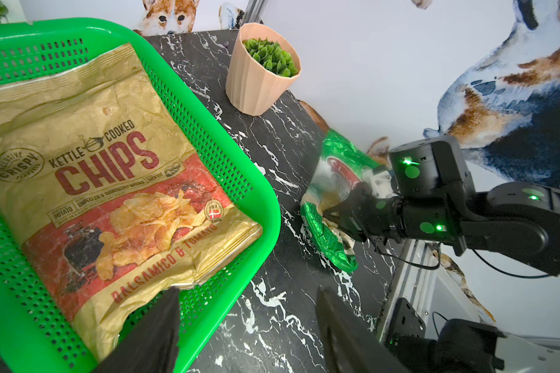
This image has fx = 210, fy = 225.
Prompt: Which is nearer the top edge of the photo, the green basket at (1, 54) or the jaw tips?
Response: The green basket at (1, 54)

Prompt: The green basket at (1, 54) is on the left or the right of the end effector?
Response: Left

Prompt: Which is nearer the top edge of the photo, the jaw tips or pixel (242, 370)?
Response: The jaw tips

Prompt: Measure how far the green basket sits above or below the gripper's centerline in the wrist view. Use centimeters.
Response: Up 9.5 cm

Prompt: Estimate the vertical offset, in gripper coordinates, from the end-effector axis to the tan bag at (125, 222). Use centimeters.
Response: Down 5.7 cm

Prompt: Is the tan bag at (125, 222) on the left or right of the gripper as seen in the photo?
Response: Left

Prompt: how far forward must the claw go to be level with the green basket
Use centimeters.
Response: 21.5 cm

